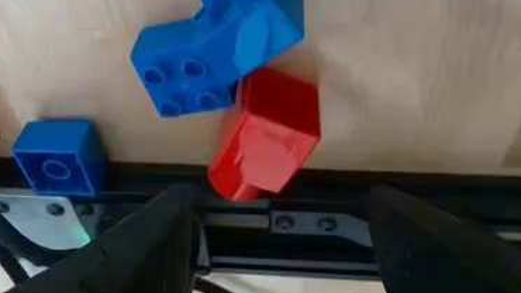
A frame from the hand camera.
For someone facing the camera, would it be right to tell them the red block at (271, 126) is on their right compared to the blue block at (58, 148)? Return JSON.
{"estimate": "no"}

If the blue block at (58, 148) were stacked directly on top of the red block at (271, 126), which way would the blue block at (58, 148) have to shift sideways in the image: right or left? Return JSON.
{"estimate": "right"}

